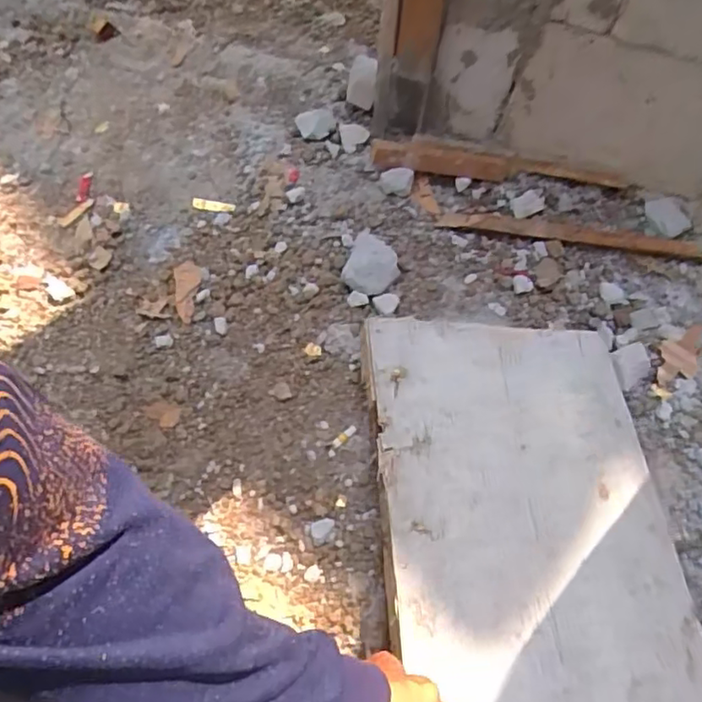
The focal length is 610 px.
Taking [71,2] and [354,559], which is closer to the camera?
[354,559]

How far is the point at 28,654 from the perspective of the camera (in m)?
0.26

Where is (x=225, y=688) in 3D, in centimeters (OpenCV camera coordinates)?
(-6.7, 18.0, 33.3)

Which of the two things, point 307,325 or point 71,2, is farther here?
point 71,2

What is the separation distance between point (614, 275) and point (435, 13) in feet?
1.40

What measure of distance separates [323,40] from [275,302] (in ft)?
2.18

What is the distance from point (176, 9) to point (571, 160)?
0.80 m

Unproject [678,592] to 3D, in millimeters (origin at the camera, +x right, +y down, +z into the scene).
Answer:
(316, 232, 594)

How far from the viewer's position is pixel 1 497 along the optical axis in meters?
0.23

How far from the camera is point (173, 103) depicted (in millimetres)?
981

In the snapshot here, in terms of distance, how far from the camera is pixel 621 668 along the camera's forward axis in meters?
0.55

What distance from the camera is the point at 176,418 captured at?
0.70 meters

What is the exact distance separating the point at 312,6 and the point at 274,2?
0.10 metres

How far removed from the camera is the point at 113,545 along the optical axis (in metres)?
0.29

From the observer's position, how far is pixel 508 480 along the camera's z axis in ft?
2.02

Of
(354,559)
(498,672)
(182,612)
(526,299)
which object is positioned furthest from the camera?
(526,299)

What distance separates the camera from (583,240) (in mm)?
821

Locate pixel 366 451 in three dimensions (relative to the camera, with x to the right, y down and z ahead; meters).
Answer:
(0.017, 0.110, 0.676)

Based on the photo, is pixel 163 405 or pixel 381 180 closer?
pixel 163 405

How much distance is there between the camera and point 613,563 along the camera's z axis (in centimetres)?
59.2

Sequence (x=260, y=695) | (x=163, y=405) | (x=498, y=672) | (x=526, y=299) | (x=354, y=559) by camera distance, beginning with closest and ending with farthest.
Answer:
(x=260, y=695) → (x=498, y=672) → (x=354, y=559) → (x=163, y=405) → (x=526, y=299)

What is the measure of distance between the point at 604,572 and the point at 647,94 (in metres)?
0.59

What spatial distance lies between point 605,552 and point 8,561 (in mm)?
533
